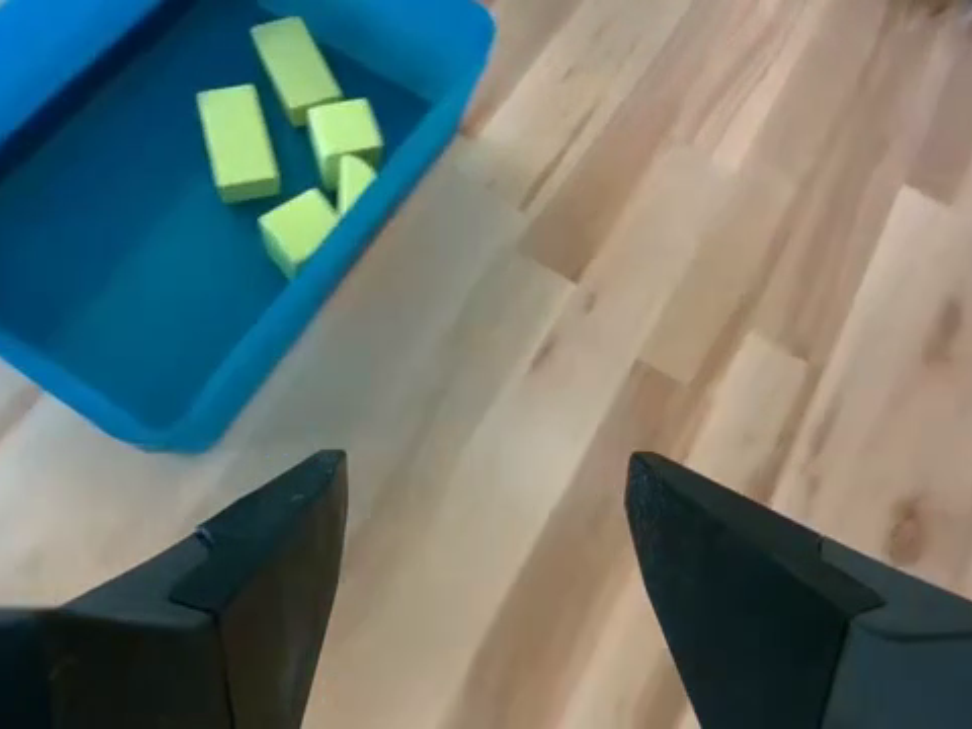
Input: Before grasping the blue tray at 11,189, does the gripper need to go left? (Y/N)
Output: Y
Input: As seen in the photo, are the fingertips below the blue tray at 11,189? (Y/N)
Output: Y
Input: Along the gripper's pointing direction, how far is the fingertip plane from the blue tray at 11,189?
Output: 239mm
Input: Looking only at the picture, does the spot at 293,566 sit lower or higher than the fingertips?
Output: lower
